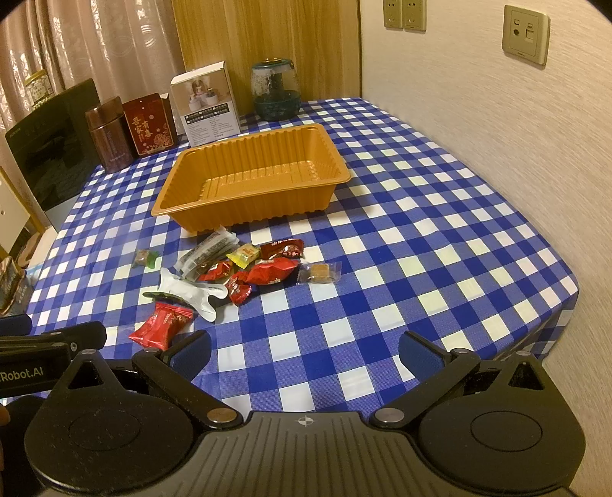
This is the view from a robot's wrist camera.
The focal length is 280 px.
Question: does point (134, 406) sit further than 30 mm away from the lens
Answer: yes

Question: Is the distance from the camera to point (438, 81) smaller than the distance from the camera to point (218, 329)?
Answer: no

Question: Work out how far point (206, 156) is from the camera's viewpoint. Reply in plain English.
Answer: Its depth is about 487 mm.

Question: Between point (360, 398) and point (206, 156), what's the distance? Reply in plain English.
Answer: Around 473 mm.

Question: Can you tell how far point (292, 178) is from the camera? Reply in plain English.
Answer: Around 479 mm.

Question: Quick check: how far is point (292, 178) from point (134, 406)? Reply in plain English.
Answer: It's about 464 mm.

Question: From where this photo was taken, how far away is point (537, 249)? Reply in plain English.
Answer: 319 mm or so.

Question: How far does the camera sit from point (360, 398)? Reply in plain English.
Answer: I'd estimate 230 mm.

